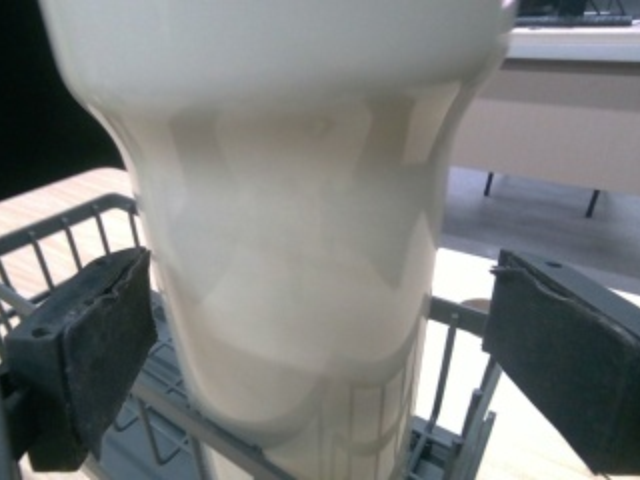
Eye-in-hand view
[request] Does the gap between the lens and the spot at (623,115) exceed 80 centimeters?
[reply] yes
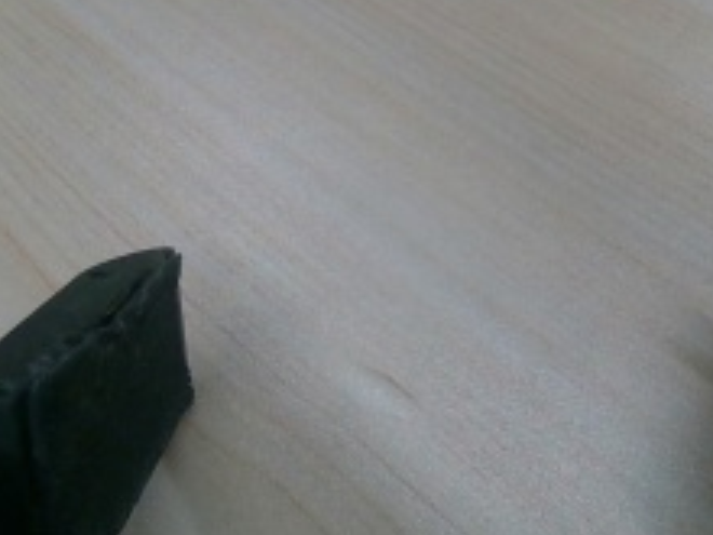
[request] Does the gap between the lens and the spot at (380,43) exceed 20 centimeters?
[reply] no
